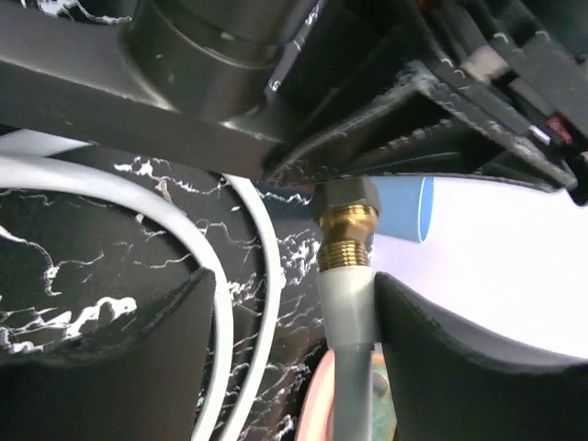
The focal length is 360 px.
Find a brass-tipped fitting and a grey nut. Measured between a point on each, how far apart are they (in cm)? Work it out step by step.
Brass-tipped fitting: at (347, 225), depth ≈ 14.7 cm
Grey nut: at (333, 195), depth ≈ 15.3 cm
Difference in the image plane ≈ 1.4 cm
Depth difference = 15.3 − 14.7 = 0.6 cm
Straight-line distance = √(difference in the image plane² + depth difference²) = √(1.4² + 0.6²) = 1.5 cm
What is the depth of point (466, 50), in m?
0.085
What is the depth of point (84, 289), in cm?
20.0
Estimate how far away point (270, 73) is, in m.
0.127
